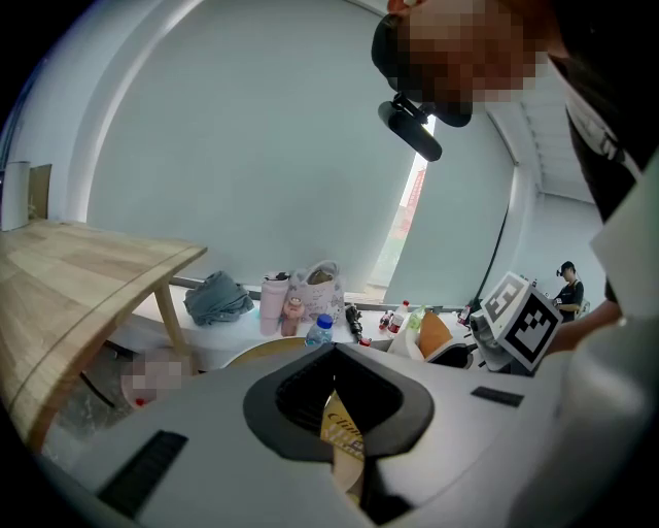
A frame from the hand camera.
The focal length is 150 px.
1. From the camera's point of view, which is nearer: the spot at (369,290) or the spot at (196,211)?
The spot at (196,211) is closest.
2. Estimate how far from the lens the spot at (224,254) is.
It's about 24.9 inches away.
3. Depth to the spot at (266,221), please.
I'd say 25.4 inches.
